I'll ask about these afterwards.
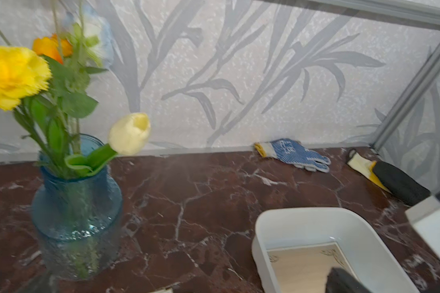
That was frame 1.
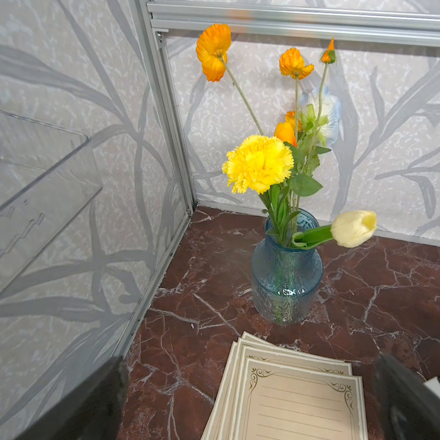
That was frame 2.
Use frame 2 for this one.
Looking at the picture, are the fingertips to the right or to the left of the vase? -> Left
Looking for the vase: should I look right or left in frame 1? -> Left
